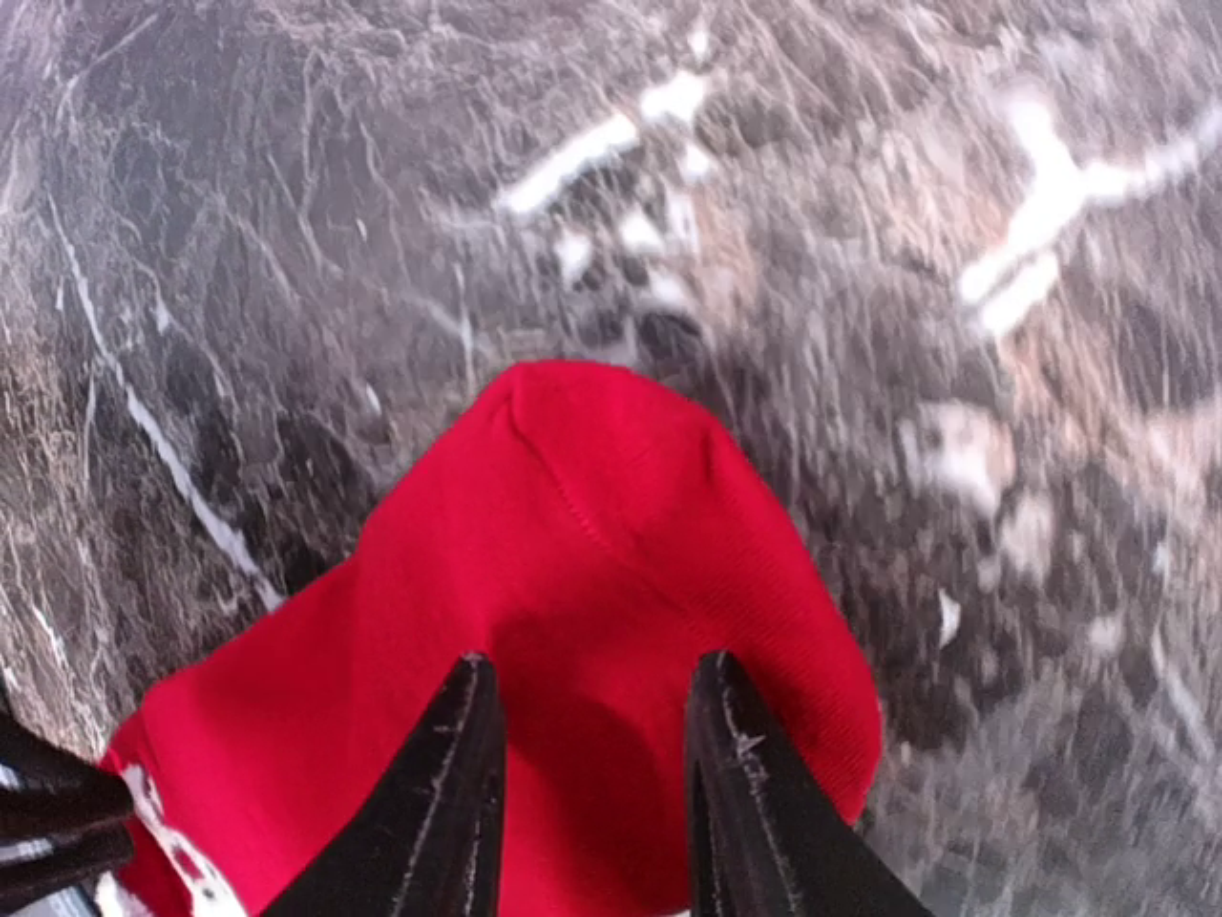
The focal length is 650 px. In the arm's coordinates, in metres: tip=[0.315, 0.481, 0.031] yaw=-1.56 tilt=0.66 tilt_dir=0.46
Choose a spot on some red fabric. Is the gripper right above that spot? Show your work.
Red fabric: pixel (587, 533)
Where the gripper would land: (620, 672)
Error right in the picture ~ -0.004 m
Error up in the picture ~ 0.019 m
Picture right, in the arm's axes = (cos(yaw), sin(yaw)) = (cos(-1.56), sin(-1.56)) = (0.011, -1.000)
Picture up, in the arm's axes = (-sin(yaw), cos(yaw)) = (1.000, 0.011)
Move = error right * picture right + error up * picture up = -0.004 * (0.011, -1.000) + 0.019 * (1.000, 0.011) = (0.019, 0.004) m
Target = tip + move = (0.315, 0.481) + (0.019, 0.004) = (0.334, 0.485) m
Length of the move = sqrt(0.019**2 + 0.004**2) = 0.019 m
Lined up (within 0.02 m)? 0.019 < 0.02, so yes
